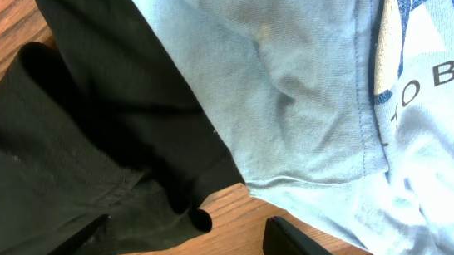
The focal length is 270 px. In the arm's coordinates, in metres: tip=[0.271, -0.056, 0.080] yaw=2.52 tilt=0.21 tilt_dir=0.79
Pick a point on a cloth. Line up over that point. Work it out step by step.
Cloth: at (268, 43)
Where the gripper would land: (194, 113)
Gap right in the image ≈ 0.033 m
Gap up in the image ≈ 0.045 m
Image right, in the arm's axes = (cos(yaw), sin(yaw)) = (cos(2.52), sin(2.52)) = (-0.813, 0.582)
Image up, in the arm's axes = (-sin(yaw), cos(yaw)) = (-0.582, -0.813)
Move = gap right * image right + gap up * image up = 0.033 * (-0.813, 0.582) + 0.045 * (-0.582, -0.813) = (-0.053, -0.017) m
New position = tip + move = (0.271, -0.056) + (-0.053, -0.017) = (0.218, -0.073) m
Distance to move = sqrt((-0.053)^2 + (-0.017)^2) = 0.056 m
Lined up before moving (within 0.02 m)? 0.056 >= 0.02, so no
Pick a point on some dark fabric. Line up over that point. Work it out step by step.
Dark fabric: at (87, 143)
Where the gripper would land: (194, 113)
Gap right in the image ≈ -0.050 m
Gap up in the image ≈ 0.003 m
Image right, in the arm's axes = (cos(yaw), sin(yaw)) = (cos(2.52), sin(2.52)) = (-0.813, 0.582)
Image up, in the arm's axes = (-sin(yaw), cos(yaw)) = (-0.582, -0.813)
Move = gap right * image right + gap up * image up = -0.050 * (-0.813, 0.582) + 0.003 * (-0.582, -0.813) = (0.039, -0.032) m
New position = tip + move = (0.271, -0.056) + (0.039, -0.032) = (0.310, -0.088) m
Distance to move = sqrt(0.039^2 + (-0.032)^2) = 0.050 m
Lined up before moving (within 0.02 m)? 0.050 >= 0.02, so no
